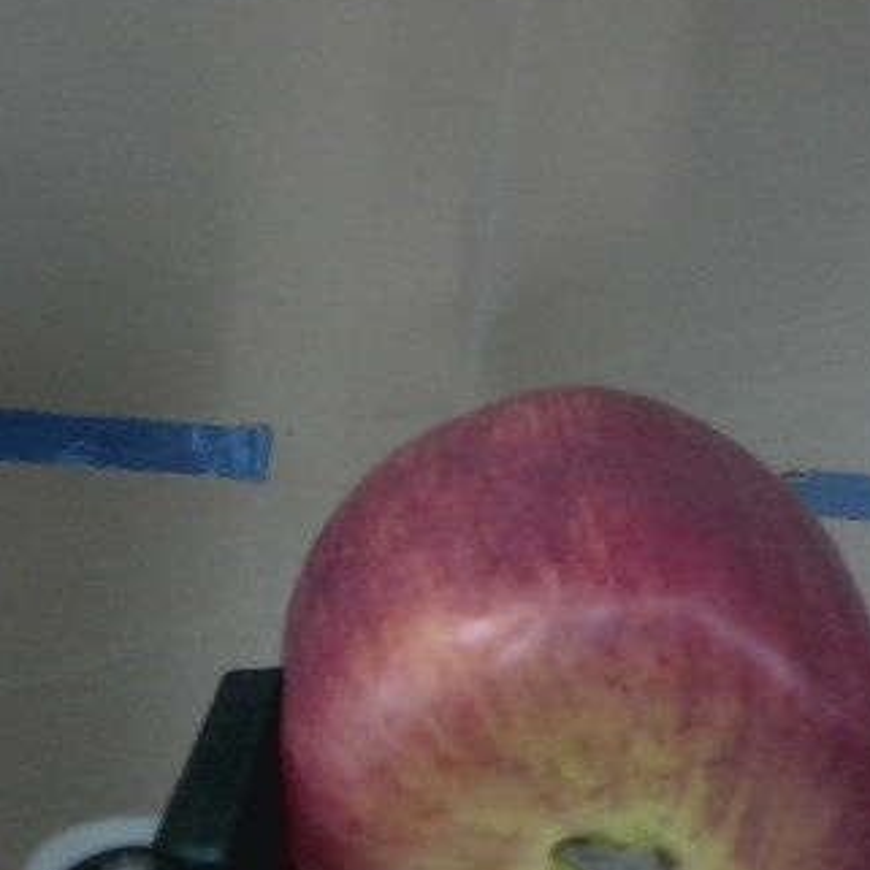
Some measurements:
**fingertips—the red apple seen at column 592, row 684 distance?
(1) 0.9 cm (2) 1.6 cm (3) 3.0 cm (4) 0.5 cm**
(3) 3.0 cm

